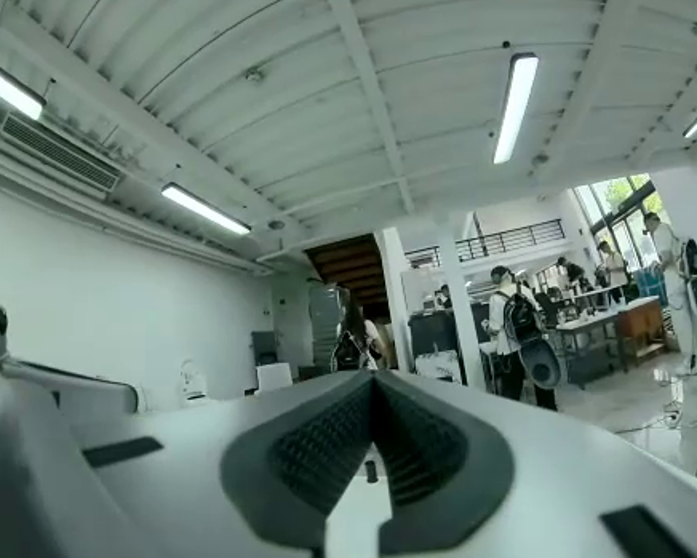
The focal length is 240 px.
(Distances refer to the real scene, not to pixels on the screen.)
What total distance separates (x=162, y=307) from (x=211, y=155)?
2104 mm

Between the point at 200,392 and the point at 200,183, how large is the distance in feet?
8.670

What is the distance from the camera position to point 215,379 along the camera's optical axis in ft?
11.258

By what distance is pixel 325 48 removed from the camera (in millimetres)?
1144

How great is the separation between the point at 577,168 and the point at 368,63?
3.481 meters

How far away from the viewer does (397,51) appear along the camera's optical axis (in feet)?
3.849

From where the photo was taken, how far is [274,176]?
2.435 m

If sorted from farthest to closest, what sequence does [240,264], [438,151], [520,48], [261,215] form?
[240,264] > [261,215] > [438,151] > [520,48]

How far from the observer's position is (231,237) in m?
3.578

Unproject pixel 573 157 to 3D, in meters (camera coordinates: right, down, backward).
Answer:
(3.033, -1.602, -2.194)

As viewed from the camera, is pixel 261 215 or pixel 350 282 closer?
pixel 261 215

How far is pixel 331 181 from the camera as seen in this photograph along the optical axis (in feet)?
8.577

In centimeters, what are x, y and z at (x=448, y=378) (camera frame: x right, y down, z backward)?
(102.4, 106.5, -233.4)

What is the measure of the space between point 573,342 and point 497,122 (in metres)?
2.768

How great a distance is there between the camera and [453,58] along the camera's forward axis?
118.4cm

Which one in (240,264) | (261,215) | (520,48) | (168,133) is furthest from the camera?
(240,264)

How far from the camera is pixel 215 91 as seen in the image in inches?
53.08

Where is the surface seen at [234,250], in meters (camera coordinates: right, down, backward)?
(-1.973, -0.465, -3.986)

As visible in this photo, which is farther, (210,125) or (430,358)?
(430,358)

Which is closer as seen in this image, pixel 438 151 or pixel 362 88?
pixel 362 88

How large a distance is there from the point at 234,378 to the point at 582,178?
20.579ft

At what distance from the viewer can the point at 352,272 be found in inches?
175.46

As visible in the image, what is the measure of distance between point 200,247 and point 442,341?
3502mm
